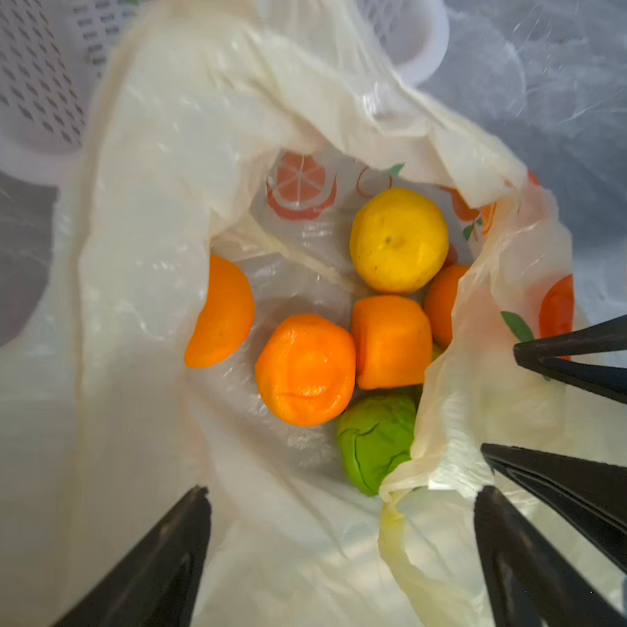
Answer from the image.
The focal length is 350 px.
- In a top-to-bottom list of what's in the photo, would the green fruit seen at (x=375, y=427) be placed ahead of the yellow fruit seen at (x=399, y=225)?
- No
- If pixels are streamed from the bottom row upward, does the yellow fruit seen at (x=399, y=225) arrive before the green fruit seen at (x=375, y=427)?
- No
